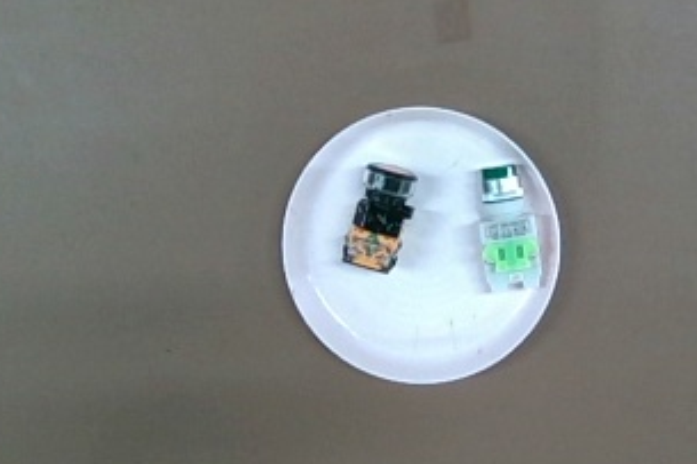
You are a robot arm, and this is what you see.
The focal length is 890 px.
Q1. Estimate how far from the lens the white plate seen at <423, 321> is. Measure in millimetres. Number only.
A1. 606

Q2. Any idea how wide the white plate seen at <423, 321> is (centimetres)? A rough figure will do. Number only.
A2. 19

